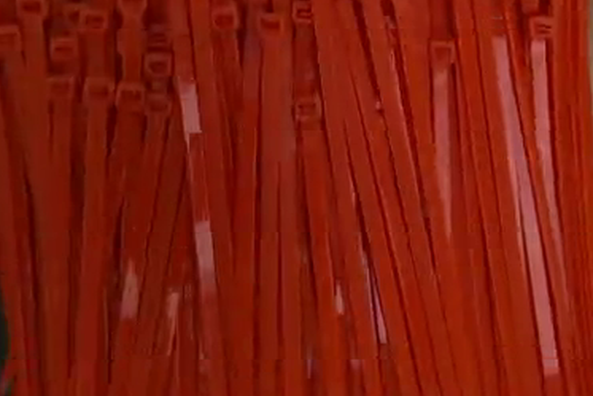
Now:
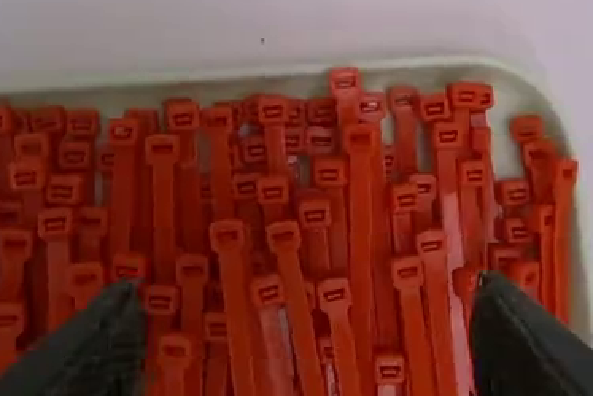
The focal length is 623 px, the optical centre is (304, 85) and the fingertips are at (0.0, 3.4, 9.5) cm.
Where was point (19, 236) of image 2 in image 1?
out of view
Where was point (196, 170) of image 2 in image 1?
out of view
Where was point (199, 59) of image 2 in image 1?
out of view
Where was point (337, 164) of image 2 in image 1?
out of view
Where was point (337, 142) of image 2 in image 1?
out of view
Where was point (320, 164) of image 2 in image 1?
out of view
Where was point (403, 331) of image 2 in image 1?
[454, 22]
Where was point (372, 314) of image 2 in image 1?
[428, 8]
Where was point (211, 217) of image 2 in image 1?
out of view
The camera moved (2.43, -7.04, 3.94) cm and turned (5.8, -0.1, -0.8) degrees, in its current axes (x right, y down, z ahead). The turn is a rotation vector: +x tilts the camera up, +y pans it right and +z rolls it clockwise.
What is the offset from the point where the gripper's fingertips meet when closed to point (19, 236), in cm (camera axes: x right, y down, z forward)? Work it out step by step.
In image 1: out of view, so can't triangulate
Estimated depth ≈ 16.8 cm
Right of the camera = (x - centre x) * depth / focal length = (19 - 304) * 16.8 / 623 = -7.7 cm
Down from the camera = (y - centre y) * depth / focal length = (236 - 85) * 16.8 / 623 = 4.1 cm
From the fingertips = (right, down, depth) - fingertips = (-7.7, 4.1, 16.8) - (0.0, 3.4, 9.5) = (-7.7, 0.7, 7.3) cm
If I closed now, would that point be between the fingertips? no
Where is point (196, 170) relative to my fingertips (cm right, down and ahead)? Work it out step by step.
In image 1: out of view, so can't triangulate
Estimated depth ≈ 18.1 cm
Right of the camera = (x - centre x) * depth / focal length = (196 - 304) * 18.1 / 623 = -3.1 cm
Down from the camera = (y - centre y) * depth / focal length = (170 - 85) * 18.1 / 623 = 2.5 cm
From the fingertips = (right, down, depth) - fingertips = (-3.1, 2.5, 18.1) - (0.0, 3.4, 9.5) = (-3.1, -0.9, 8.6) cm
If I closed now, would that point be between the fingertips? no
